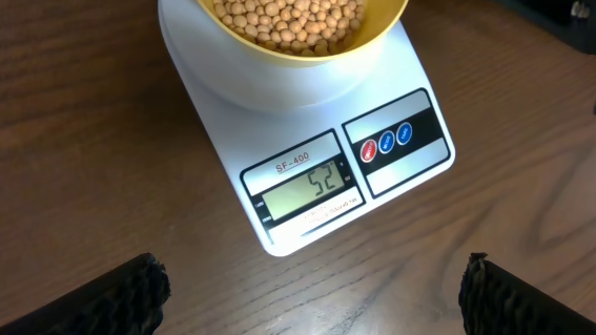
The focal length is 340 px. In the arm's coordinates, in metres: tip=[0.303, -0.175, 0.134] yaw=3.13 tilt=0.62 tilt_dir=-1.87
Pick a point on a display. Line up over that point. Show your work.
Display: at (307, 189)
Going straight down, the gripper lands at: (277, 236)
Offset right in the picture ≈ 0.018 m
Offset up in the picture ≈ 0.030 m
Picture right, in the arm's axes = (cos(yaw), sin(yaw)) = (cos(3.13), sin(3.13)) = (-1.000, 0.012)
Picture up, in the arm's axes = (-sin(yaw), cos(yaw)) = (-0.012, -1.000)
Move = offset right × picture right + offset up × picture up = 0.018 × (-1.000, 0.012) + 0.030 × (-0.012, -1.000) = (-0.018, -0.030) m
Target = tip + move = (0.303, -0.175) + (-0.018, -0.030) = (0.285, -0.205) m
Length of the move = √((-0.018)² + (-0.030)²) = 0.035 m
Lined up before moving (within 0.02 m)? 0.035 ≥ 0.02, so no
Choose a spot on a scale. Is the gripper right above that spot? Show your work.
Scale: at (285, 127)
Going straight down, the gripper lands at: (277, 236)
Offset right in the picture ≈ 0.002 m
Offset up in the picture ≈ 0.069 m
Picture right, in the arm's axes = (cos(yaw), sin(yaw)) = (cos(3.13), sin(3.13)) = (-1.000, 0.012)
Picture up, in the arm's axes = (-sin(yaw), cos(yaw)) = (-0.012, -1.000)
Move = offset right × picture right + offset up × picture up = 0.002 × (-1.000, 0.012) + 0.069 × (-0.012, -1.000) = (-0.003, -0.069) m
Target = tip + move = (0.303, -0.175) + (-0.003, -0.069) = (0.300, -0.244) m
Length of the move = √((-0.003)² + (-0.069)²) = 0.069 m
Lined up (within 0.02 m)? 0.069 ≥ 0.02, so no
